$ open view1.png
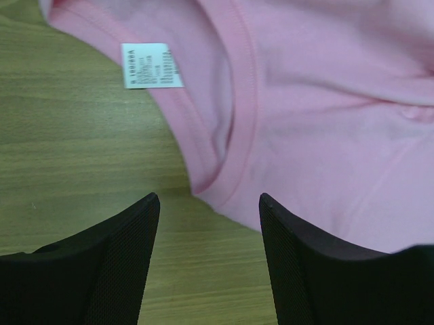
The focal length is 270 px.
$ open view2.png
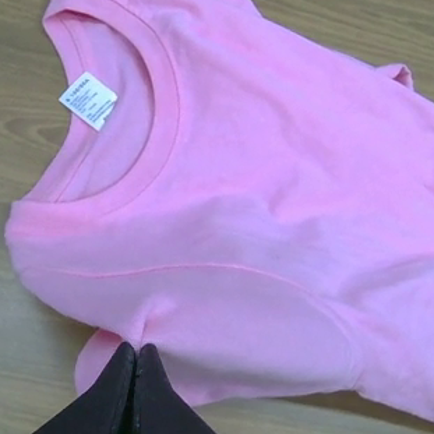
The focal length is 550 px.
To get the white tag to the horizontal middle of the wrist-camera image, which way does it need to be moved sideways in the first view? right
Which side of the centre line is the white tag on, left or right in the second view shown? left
